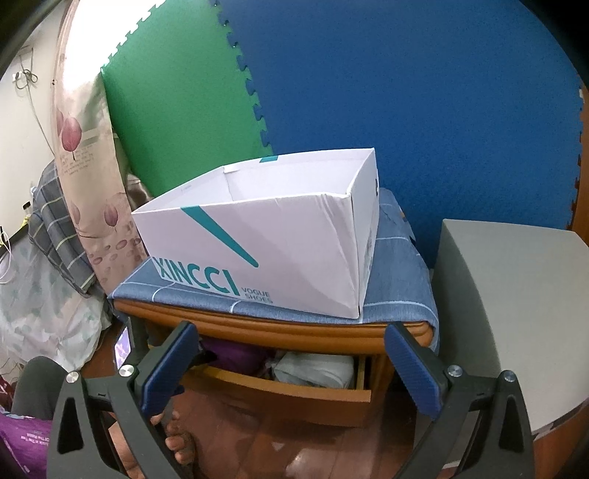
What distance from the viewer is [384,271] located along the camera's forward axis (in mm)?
248

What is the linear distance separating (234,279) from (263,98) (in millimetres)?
486

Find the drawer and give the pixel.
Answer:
(287, 388)

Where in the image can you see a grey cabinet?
(508, 310)

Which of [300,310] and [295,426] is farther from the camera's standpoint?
[295,426]

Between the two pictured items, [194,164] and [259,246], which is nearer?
[259,246]

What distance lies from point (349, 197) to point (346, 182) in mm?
227

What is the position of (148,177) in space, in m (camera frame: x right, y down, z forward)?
(-0.579, -0.316, 0.753)

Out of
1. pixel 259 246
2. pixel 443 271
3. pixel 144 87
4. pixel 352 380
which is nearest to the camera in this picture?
pixel 259 246

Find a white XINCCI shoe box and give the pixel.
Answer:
(265, 236)

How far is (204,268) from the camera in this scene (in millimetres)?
249

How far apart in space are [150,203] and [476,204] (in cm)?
71.2

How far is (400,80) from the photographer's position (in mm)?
343

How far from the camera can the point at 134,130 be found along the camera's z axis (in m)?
0.626

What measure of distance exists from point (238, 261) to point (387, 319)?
149 millimetres

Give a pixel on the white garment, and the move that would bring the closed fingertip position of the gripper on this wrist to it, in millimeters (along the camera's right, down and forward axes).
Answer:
(317, 369), offset (36, 126, 163)

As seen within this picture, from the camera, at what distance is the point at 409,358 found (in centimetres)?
8.1

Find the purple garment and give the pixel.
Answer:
(236, 354)

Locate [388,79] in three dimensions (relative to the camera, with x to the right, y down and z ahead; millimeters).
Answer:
(215, -384, 352)

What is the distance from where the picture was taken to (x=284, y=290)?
0.691 feet

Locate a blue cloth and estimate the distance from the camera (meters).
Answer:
(398, 280), 0.227 meters

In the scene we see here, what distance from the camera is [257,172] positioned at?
0.409 meters

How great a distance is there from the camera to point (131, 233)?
2.232ft
